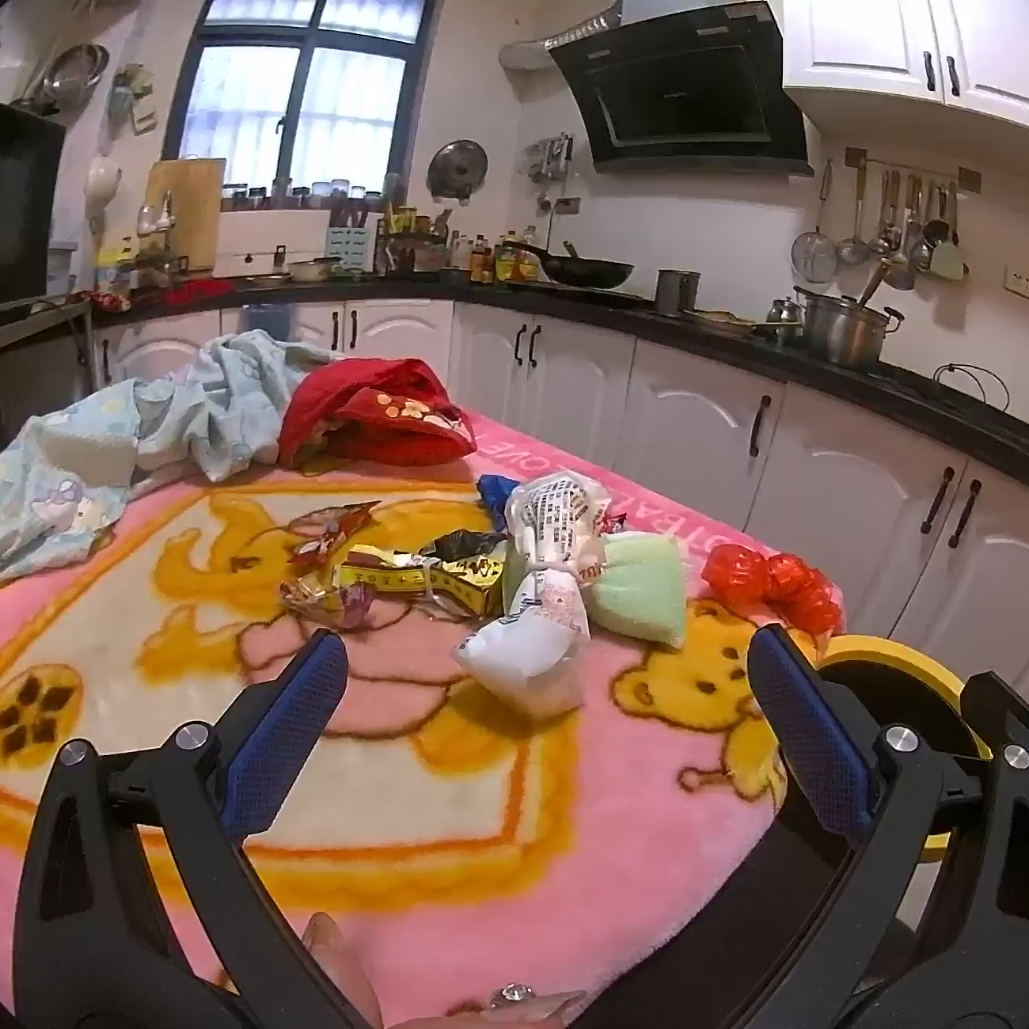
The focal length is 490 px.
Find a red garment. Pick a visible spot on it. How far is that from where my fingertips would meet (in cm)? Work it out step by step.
Where the fingertips would meet: at (539, 631), depth: about 13.1 cm
Red garment: at (383, 419), depth: about 49.7 cm
Ahead = object depth - fingertip depth = 49.7 - 13.1 = 36.6 cm
Right of the fingertips: about -16.7 cm
Down from the fingertips: about -12.5 cm
Distance = sqrt(ahead^2 + right^2 + down^2) = sqrt(36.6^2 + (-16.7)^2 + (-12.5)^2) = 42.1 cm
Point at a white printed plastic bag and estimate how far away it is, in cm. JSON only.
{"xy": [541, 617], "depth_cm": 25.1}
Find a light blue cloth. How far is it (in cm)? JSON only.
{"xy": [144, 445], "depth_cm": 39.4}
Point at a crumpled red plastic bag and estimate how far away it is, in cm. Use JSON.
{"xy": [770, 582], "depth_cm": 37.0}
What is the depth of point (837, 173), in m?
1.00
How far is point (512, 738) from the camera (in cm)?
24.8
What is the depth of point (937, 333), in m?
0.93
